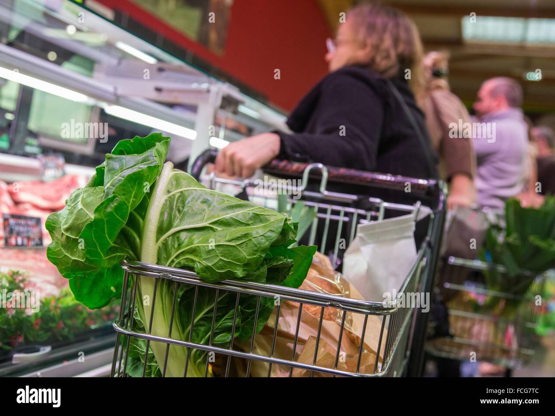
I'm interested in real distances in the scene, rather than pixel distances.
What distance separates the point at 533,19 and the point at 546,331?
4.93 m

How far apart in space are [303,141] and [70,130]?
99 cm

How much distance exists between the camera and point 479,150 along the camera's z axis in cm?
395

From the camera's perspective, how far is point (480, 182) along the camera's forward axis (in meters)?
3.96

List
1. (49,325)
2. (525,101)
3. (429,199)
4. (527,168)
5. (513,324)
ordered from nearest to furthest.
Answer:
(49,325) < (429,199) < (513,324) < (527,168) < (525,101)

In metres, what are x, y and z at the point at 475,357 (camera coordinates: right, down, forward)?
(0.92, 0.69, 2.31)

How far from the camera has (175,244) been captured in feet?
2.44

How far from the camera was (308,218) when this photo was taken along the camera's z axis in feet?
4.25

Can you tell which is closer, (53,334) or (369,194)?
(53,334)

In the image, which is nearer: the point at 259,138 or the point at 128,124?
the point at 259,138

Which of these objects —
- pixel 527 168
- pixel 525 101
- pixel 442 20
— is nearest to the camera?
pixel 527 168

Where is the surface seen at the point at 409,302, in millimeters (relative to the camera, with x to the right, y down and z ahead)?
(295, 211, 1110)

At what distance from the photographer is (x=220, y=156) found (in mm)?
1267

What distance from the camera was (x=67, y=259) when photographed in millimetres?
726

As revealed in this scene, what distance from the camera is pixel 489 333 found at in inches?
98.8

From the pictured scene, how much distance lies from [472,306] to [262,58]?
4.88 meters

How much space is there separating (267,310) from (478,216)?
5.96 ft

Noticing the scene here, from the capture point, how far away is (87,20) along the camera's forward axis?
163 centimetres

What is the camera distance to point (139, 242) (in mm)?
751

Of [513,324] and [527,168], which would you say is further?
[527,168]

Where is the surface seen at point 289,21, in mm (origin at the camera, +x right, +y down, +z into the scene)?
(174, -2667, 7109)

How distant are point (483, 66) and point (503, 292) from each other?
9724mm

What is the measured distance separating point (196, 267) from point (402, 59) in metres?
1.60
